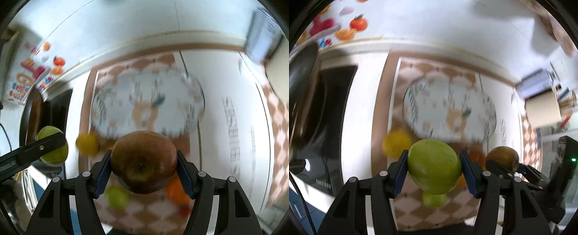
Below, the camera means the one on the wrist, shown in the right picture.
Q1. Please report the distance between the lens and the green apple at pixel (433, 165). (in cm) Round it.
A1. 8cm

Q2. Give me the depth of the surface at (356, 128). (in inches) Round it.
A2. 9in

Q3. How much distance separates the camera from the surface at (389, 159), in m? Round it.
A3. 0.23m

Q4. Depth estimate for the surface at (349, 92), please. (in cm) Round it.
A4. 23cm

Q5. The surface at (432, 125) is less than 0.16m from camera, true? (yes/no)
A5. no

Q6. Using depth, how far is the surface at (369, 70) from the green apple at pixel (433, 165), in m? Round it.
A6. 0.32m

